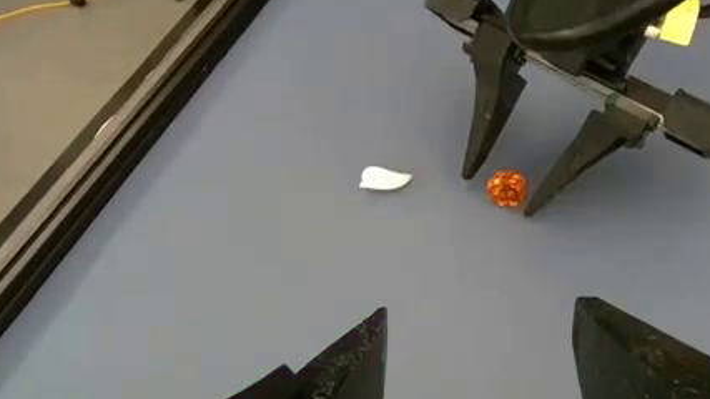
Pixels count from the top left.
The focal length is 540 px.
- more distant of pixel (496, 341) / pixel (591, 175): pixel (591, 175)
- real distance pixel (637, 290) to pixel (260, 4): 41.0 cm
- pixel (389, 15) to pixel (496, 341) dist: 31.0 cm
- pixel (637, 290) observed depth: 27.0 cm
